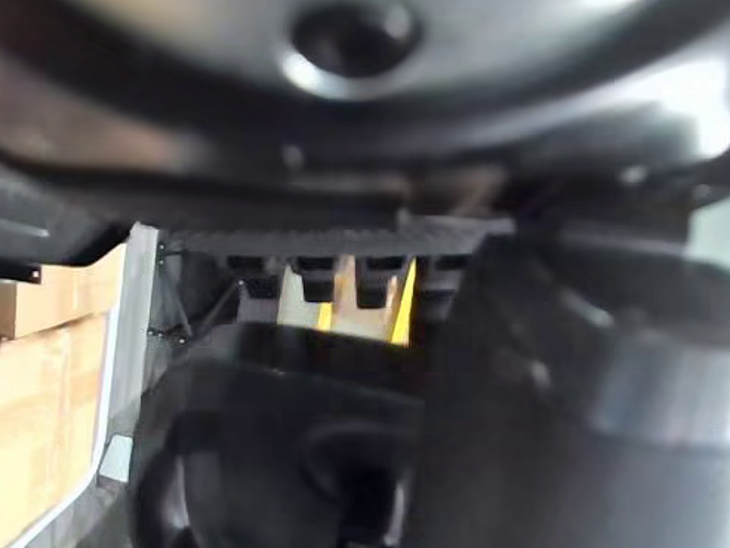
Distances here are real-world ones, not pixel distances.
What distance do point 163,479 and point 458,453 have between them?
82mm

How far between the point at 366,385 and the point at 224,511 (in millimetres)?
51

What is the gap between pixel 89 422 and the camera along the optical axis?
1.602 ft

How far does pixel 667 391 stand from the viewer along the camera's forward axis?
0.135 feet

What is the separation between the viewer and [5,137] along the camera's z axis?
5.1 cm

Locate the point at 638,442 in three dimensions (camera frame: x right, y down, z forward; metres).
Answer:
(0.026, 0.016, 0.042)

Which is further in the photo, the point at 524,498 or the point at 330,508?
the point at 330,508

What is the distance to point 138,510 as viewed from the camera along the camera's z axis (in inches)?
4.08

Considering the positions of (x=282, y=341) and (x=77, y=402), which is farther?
(x=77, y=402)

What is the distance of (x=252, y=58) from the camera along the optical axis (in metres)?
0.045

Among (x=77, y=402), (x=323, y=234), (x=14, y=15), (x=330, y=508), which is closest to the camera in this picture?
(x=14, y=15)

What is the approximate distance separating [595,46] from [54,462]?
0.568 m

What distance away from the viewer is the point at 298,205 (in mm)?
60

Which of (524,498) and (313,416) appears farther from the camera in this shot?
(313,416)

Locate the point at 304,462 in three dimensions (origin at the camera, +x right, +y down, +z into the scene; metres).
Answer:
(-0.015, 0.046, 0.102)

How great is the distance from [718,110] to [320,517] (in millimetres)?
104

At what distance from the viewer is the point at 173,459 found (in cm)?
10.2

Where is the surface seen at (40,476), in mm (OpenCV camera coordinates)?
(-326, 203, 416)

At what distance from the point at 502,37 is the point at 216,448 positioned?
0.328 feet

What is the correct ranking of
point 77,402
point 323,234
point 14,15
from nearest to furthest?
point 14,15
point 323,234
point 77,402

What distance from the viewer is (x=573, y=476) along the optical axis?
0.144 feet

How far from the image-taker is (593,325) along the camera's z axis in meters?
0.045

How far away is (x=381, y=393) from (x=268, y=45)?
0.069 m
